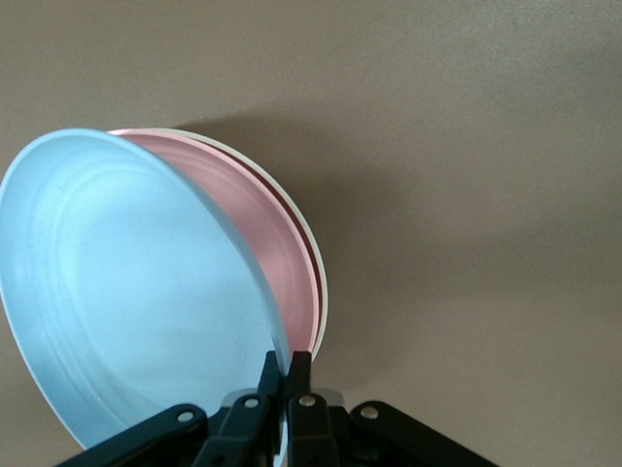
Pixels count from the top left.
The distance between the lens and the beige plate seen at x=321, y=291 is twenty-two centimetres.
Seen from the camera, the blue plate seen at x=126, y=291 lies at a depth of twenty-one centimetres.
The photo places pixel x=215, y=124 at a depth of twenty-three centimetres.
